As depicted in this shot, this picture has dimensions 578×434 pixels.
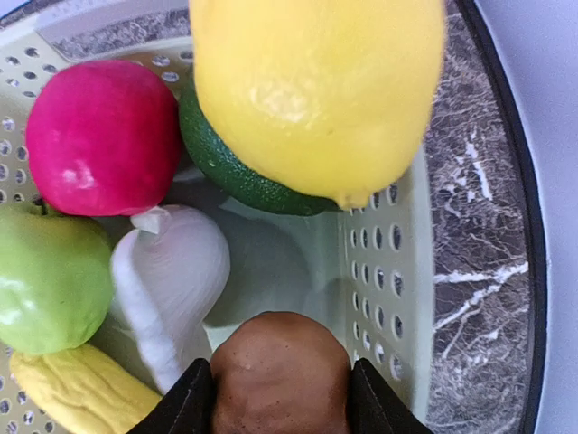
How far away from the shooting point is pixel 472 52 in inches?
6.84

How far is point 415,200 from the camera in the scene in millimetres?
82

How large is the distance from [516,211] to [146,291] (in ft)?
0.709

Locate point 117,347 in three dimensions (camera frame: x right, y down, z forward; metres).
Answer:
(-0.097, 0.077, 0.155)

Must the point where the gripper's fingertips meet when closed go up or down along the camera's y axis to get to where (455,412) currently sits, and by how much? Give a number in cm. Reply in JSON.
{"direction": "down", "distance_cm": 8.0}

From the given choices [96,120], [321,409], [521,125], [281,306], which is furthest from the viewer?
[521,125]

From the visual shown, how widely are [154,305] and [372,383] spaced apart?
0.069 metres

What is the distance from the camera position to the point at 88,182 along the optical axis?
9.8 centimetres

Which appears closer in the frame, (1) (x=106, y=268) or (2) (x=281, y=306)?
(1) (x=106, y=268)

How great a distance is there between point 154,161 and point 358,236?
92 millimetres

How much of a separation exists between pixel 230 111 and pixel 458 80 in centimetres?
18.5

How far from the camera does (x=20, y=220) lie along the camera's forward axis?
0.093 m

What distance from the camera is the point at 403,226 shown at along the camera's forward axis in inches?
3.47

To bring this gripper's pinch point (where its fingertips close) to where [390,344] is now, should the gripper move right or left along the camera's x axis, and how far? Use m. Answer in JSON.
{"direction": "right", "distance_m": 0.038}

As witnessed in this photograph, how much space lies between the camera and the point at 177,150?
13.0 centimetres

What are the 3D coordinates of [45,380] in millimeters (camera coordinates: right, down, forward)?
(-119, 82, 109)

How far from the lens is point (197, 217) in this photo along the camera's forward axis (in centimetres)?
13.0

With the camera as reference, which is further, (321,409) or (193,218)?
(193,218)

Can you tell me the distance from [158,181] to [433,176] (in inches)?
5.85

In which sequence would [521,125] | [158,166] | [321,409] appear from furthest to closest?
[521,125] > [158,166] > [321,409]

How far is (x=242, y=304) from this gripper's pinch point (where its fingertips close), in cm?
6.9

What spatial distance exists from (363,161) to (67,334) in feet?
0.447

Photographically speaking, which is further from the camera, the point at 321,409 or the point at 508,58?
the point at 508,58

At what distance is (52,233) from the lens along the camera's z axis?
10.3 cm

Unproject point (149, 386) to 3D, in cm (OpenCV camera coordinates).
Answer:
(-7.7, 9.9, 15.3)

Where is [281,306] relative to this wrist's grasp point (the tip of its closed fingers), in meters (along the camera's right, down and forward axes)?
(0.000, -0.005, 0.065)

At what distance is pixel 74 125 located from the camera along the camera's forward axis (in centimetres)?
9.4
